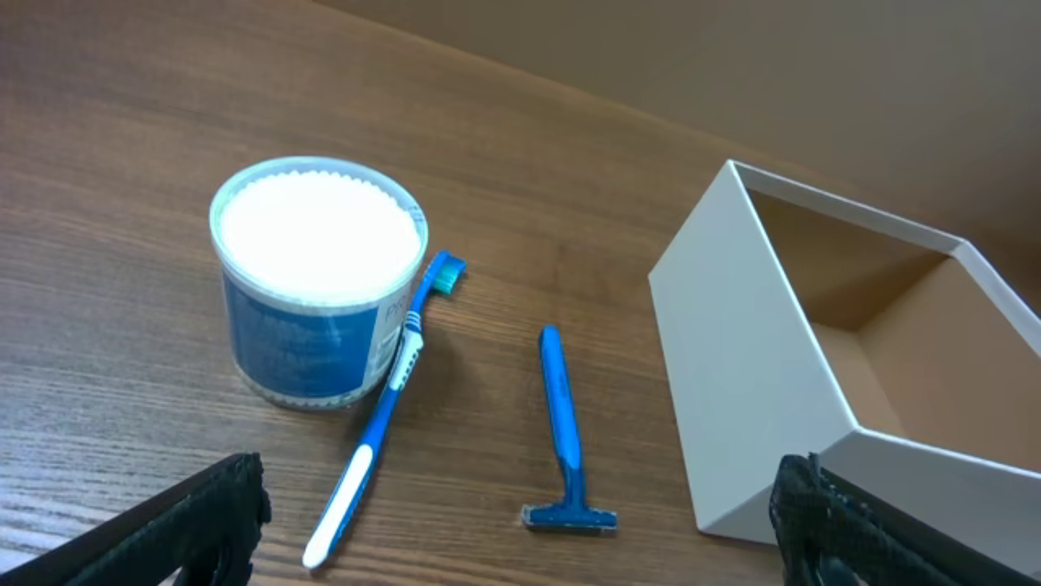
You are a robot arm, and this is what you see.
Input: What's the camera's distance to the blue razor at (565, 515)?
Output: The camera is 23.2 cm from the blue razor at (565, 515).
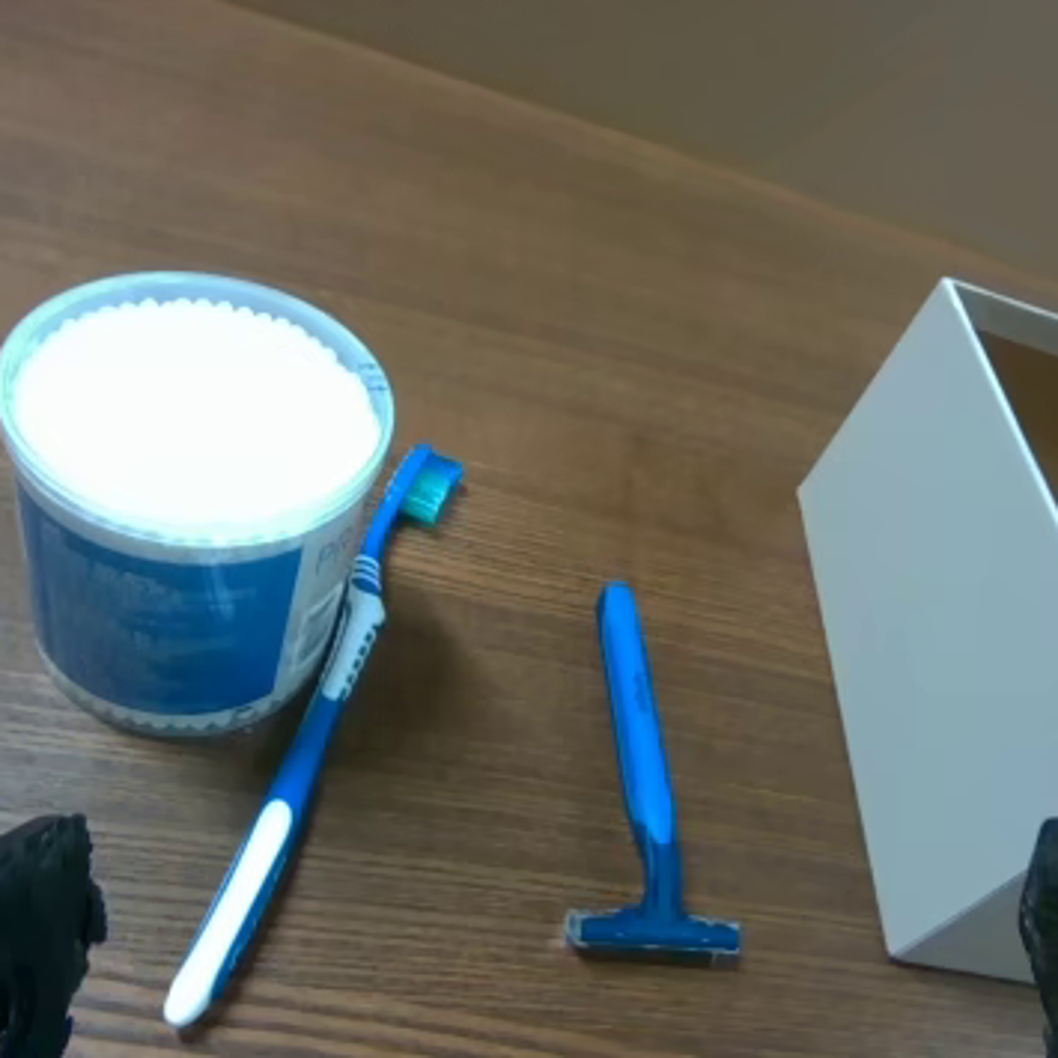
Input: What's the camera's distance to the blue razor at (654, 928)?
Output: The camera is 23.3 cm from the blue razor at (654, 928).
